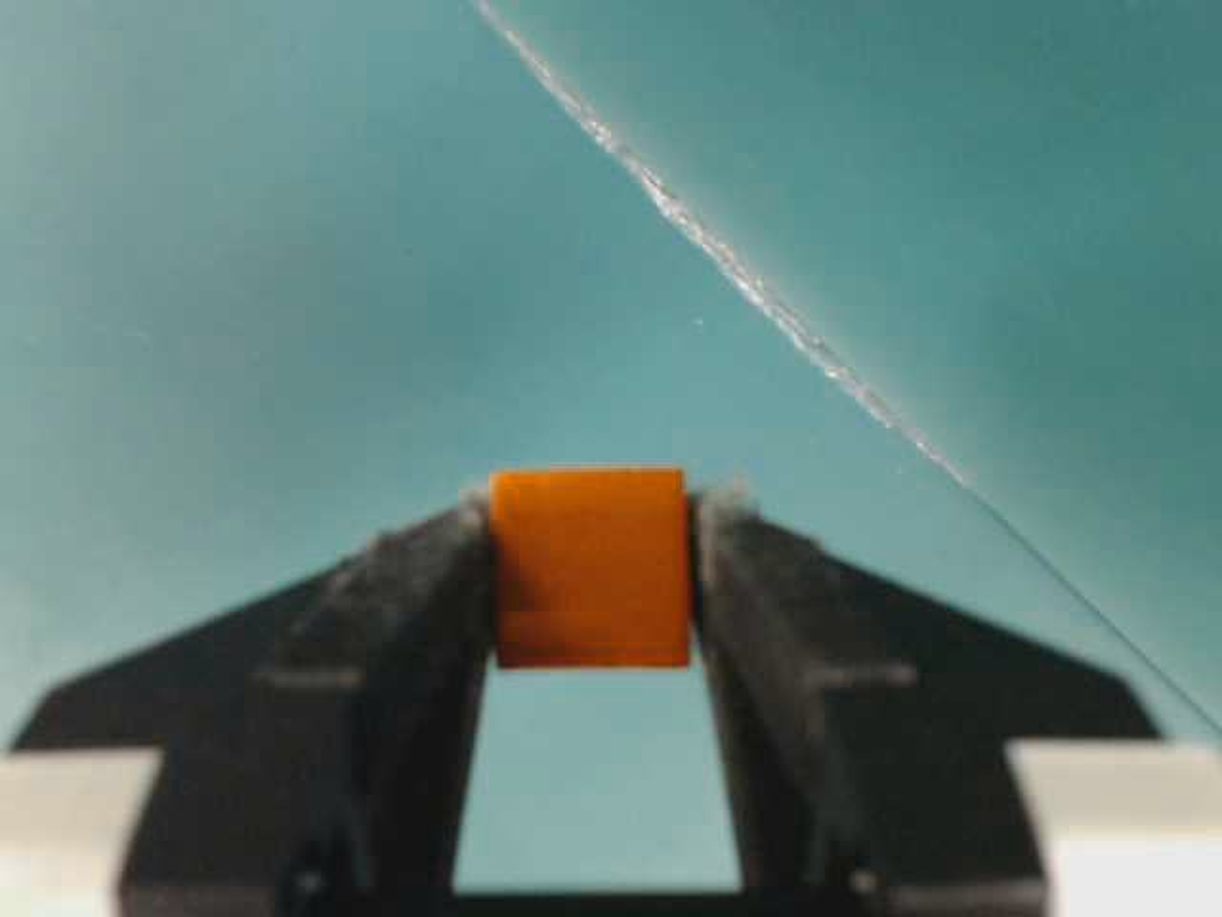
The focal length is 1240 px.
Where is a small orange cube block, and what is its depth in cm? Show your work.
Position in the image: (589, 566)
Edges: (588, 469), (595, 668)
Size in the image = sqrt((595 - 588)**2 + (668 - 469)**2) = 199 px
Actual size ~ 2.2 cm
Distance = focal length * actual size / size in the image = 1240 * 2.2 / 199 = 13.7 cm
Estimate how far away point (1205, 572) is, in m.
0.290
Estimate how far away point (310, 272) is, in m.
0.314
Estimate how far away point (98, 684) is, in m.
0.090
